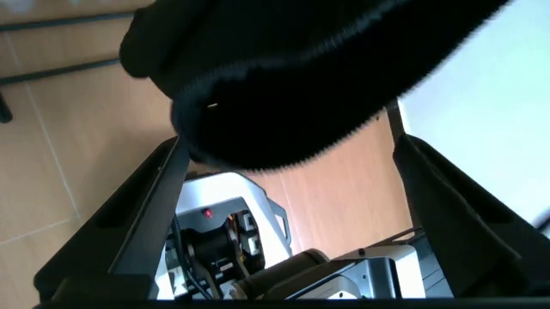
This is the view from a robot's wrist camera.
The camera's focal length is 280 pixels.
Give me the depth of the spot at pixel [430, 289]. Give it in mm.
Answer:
approximately 473 mm
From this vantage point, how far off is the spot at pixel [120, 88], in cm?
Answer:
approximately 107.9 cm
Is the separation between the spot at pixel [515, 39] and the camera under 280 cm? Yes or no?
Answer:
yes
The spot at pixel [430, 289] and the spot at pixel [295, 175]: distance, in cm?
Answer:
approximately 99.4 cm
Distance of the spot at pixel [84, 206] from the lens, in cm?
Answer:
approximately 101.7 cm
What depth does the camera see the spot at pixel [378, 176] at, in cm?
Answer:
approximately 171.5 cm
